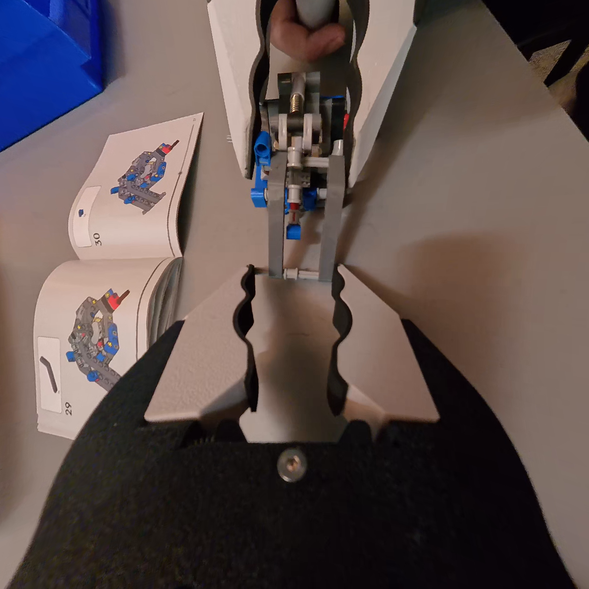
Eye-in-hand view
The distance from the camera to point (x=72, y=399) comes out to 176mm.
The distance from the camera to point (x=525, y=362) comes out to 119mm.
Point (x=243, y=48) lies at roughly 103mm from the camera.
Point (x=9, y=425) has a depth from the camera of 196mm.
Of point (x=417, y=158) and point (x=28, y=416), the one with the larger depth is point (x=28, y=416).
The z-distance from the camera to point (x=296, y=273) is 143mm.
